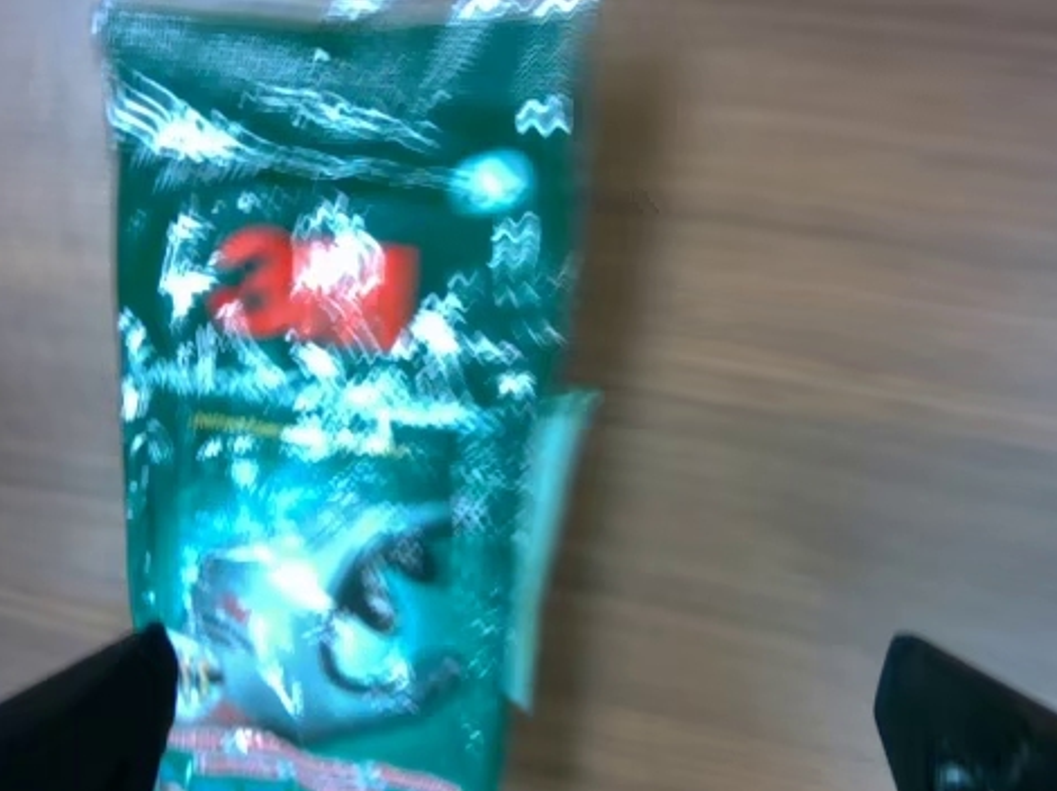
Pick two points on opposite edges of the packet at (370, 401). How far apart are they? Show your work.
Real size ≈ 12.1 cm
Edge pixels: (124, 401), (538, 401)
Size in pixels = 538 - 124 = 414 px
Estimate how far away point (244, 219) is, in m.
0.20
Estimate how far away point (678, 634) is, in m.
0.26
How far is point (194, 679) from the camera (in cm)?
22.7
